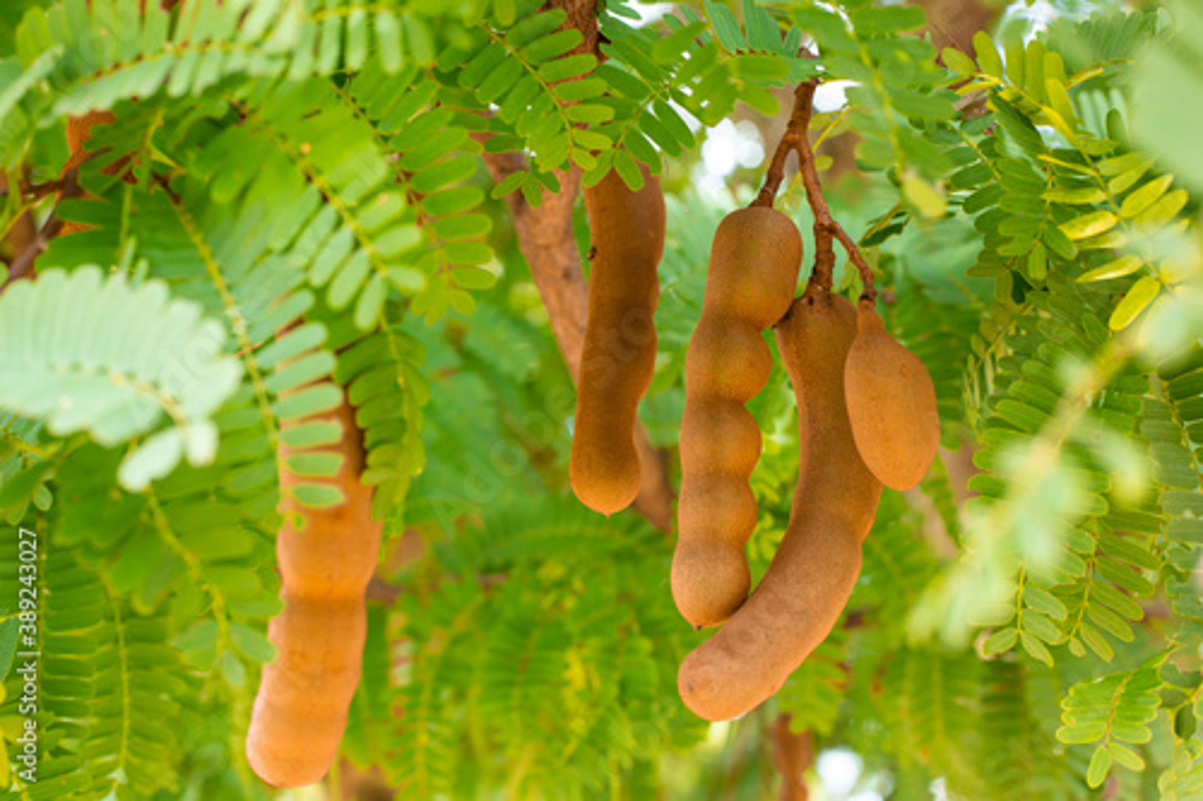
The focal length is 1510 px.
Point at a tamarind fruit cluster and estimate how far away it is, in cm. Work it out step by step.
Position in the image: (836, 458)
Endpoints: (744, 713), (797, 232)
Apparent size = √((797 − 744)² + (713 − 232)²) = 484 px
Physical size ≈ 12.5 cm
Depth = focal length × physical size / apparent size = 1510 × 12.5 / 484 = 39.0 cm
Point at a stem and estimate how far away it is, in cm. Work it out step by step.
Position in the image: (814, 196)
Endpoints: (795, 92), (869, 304)
Apparent size = √((869 − 795)² + (304 − 92)²) = 225 px
Physical size ≈ 6.1 cm
Depth = focal length × physical size / apparent size = 1510 × 6.1 / 225 = 40.9 cm
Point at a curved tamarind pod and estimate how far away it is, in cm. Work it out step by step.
Position in the image: (807, 537)
Endpoints: (744, 710), (850, 306)
Apparent size = √((850 − 744)² + (710 − 306)²) = 418 px
Physical size ≈ 10.6 cm
Depth = focal length × physical size / apparent size = 1510 × 10.6 / 418 = 38.3 cm
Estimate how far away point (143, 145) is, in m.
0.371
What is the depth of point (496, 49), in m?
0.406
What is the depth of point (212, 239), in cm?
37.0
